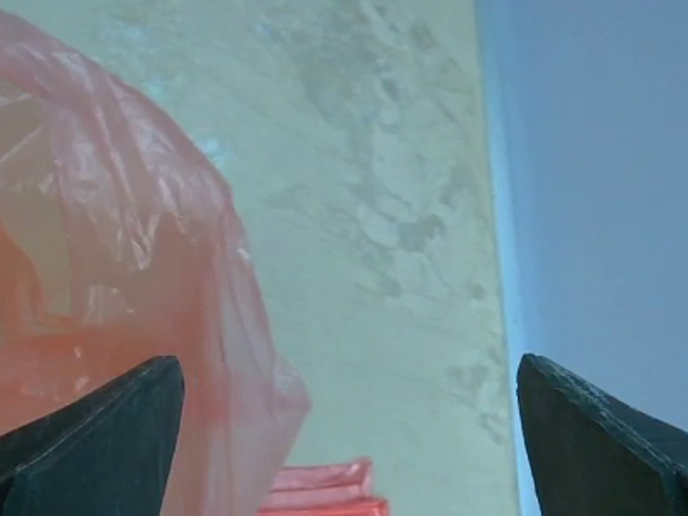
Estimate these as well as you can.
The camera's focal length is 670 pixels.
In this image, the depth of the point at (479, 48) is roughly 61.3 cm.
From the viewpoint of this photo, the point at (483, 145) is 58.8 cm away.
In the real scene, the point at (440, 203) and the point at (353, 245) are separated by 9.3 cm, point to point.
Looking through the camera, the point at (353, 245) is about 51.1 cm away.
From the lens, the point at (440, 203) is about 55.5 cm away.
